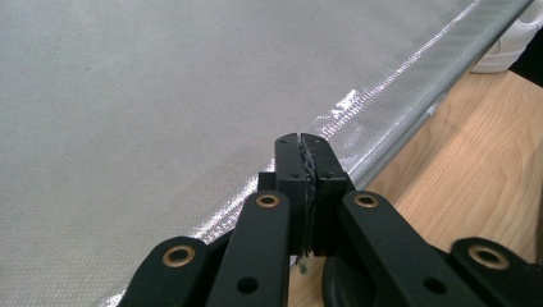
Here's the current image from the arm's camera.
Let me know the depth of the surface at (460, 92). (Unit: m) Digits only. 0.419
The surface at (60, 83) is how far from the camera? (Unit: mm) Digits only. 135
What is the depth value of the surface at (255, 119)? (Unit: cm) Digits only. 13.1
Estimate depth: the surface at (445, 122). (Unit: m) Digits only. 0.387
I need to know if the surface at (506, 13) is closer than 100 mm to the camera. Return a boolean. False
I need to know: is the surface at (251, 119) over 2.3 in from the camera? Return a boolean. True
